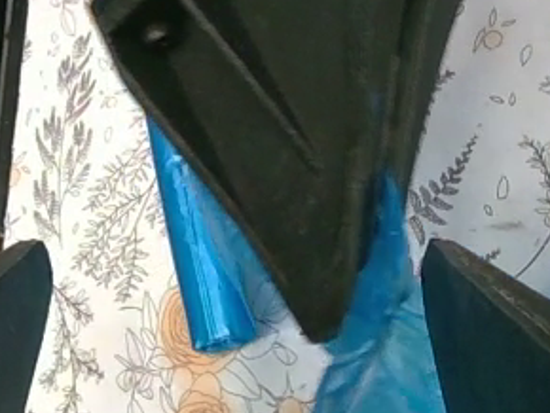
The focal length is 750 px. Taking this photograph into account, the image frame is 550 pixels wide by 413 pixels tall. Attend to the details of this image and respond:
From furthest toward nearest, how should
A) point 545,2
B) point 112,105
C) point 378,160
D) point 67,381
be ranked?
point 112,105
point 67,381
point 545,2
point 378,160

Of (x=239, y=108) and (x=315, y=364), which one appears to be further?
(x=315, y=364)

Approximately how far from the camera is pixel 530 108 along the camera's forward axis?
27.1cm

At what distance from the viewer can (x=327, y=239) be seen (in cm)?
14.7

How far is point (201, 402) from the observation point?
0.973 ft

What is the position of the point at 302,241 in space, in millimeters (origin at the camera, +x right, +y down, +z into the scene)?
(5, 7, 150)

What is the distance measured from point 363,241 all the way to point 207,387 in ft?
0.56

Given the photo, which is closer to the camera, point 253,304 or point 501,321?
point 501,321

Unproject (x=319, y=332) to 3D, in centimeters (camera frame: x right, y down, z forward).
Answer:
(0.9, 2.5, 15.1)

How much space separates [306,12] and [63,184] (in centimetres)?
24.4

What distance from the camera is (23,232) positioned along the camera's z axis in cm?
36.1

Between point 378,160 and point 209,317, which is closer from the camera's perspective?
point 378,160

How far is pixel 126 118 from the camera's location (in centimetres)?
35.2

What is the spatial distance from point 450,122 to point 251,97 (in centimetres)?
14.9

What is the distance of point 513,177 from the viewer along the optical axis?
0.876 ft

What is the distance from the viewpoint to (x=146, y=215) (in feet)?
1.09

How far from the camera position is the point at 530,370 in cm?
9.9

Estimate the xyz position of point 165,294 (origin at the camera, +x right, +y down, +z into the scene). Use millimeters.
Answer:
(-46, 37, 317)

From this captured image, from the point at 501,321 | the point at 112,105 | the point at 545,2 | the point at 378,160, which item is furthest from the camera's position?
the point at 112,105

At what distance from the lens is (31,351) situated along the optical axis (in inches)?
5.38

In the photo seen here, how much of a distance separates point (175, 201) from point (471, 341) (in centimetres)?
20.1

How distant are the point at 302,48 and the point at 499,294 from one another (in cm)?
6.0

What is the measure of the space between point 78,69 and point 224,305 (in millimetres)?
161
